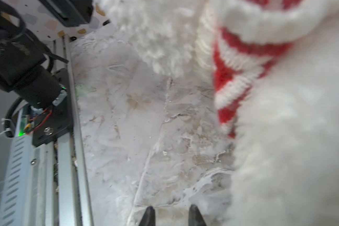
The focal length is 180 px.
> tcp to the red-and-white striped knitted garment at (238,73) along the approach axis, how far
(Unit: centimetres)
~1.5 cm
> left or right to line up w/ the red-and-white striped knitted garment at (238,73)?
Right
